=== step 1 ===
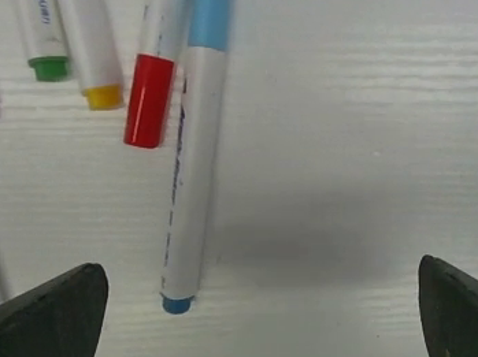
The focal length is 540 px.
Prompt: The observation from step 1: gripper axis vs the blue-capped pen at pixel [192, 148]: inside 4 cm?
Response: yes

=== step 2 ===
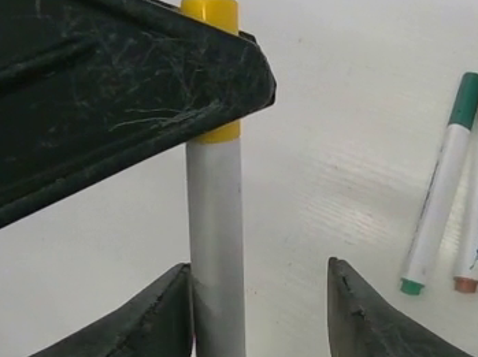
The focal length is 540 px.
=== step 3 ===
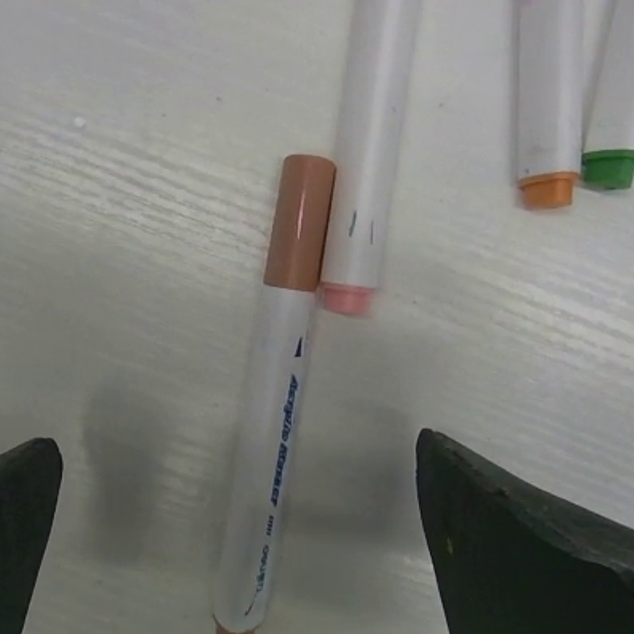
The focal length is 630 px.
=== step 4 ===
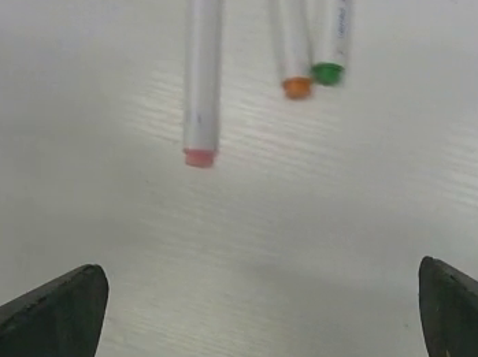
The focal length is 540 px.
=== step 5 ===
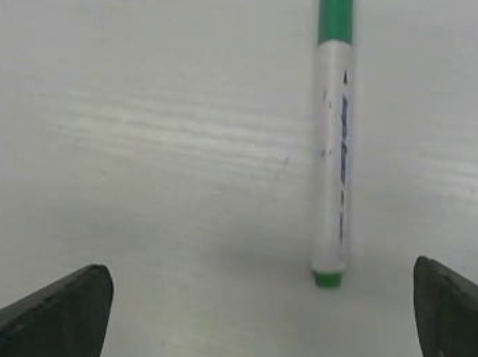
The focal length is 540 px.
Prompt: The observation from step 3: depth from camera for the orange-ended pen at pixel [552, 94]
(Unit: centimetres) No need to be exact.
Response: Close to 14 cm.

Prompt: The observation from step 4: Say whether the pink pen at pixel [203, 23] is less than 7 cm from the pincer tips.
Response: no

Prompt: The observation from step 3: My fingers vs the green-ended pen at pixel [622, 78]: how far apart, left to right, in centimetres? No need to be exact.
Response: Something like 8 cm to the right.

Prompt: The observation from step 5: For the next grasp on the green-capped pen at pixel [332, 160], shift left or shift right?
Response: right

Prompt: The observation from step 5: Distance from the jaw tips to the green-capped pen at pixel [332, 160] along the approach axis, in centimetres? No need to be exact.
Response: Approx. 7 cm.

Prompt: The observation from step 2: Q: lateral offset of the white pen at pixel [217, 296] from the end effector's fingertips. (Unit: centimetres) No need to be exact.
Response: Best guess: 1 cm to the left.

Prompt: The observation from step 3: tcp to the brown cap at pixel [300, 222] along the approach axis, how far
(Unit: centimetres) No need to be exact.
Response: About 4 cm.

